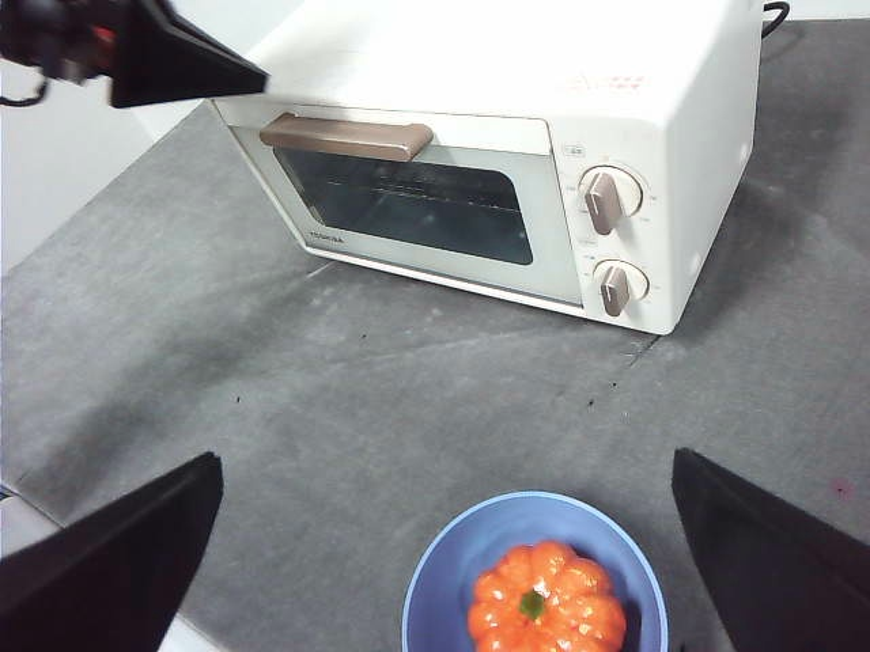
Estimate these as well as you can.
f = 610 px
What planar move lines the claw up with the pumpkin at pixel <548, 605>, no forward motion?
0.051 m right, then 0.175 m down.
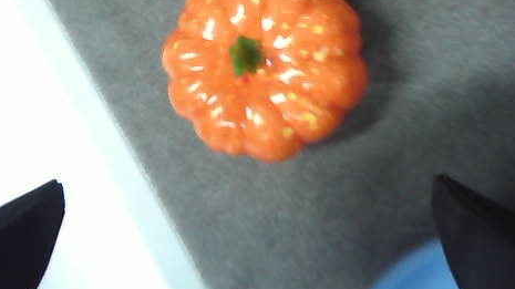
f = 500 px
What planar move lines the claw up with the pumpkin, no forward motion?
0.005 m right, then 0.009 m up.
